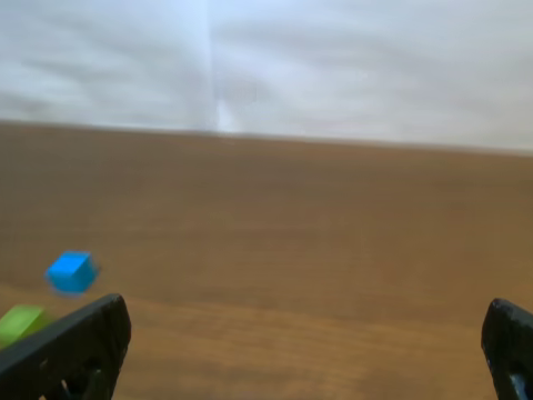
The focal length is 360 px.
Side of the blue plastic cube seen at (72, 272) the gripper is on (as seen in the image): right
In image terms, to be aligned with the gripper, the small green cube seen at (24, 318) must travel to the right.
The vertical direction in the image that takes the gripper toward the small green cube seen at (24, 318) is down.
